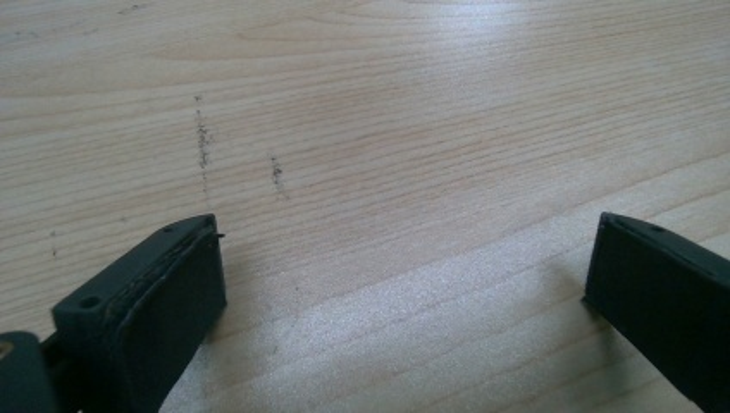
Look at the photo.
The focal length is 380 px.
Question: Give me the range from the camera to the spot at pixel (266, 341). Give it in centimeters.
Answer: 9.1 cm

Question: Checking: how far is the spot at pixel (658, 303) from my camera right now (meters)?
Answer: 0.068 m

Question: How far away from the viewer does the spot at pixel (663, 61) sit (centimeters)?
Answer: 13.0 cm

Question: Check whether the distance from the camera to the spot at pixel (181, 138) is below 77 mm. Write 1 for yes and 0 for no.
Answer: 0

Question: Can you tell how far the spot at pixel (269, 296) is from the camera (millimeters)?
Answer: 96 mm

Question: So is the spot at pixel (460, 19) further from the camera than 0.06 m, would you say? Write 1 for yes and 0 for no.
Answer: 1

